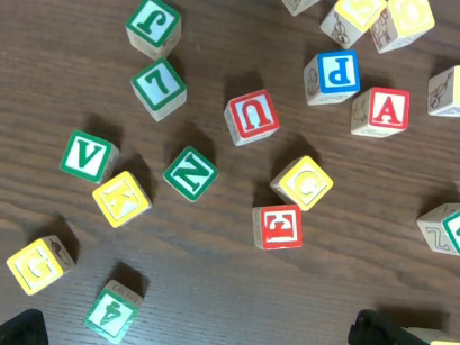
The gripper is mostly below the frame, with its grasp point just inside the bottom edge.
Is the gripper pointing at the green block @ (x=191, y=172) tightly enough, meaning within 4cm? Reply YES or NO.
YES
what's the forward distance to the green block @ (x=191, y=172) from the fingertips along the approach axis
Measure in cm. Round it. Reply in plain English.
The forward distance from the fingertips along the gripper's pointing direction to the green block @ (x=191, y=172) is 17cm.
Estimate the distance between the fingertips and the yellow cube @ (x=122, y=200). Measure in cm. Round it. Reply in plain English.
The distance from the fingertips to the yellow cube @ (x=122, y=200) is 17cm.
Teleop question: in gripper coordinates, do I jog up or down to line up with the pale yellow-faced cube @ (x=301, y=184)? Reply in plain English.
In the tool frame, the vertical direction toward the pale yellow-faced cube @ (x=301, y=184) is down.
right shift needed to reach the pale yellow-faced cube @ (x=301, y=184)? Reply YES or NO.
YES
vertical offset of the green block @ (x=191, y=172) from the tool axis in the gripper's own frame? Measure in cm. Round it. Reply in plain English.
For the arm to point straight at the green block @ (x=191, y=172), its up/down shift in the gripper's frame is 2cm down.
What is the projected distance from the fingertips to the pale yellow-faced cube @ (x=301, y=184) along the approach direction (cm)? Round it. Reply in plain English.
Along the tool axis, the pale yellow-faced cube @ (x=301, y=184) sits beyond the tool tip by 17cm.
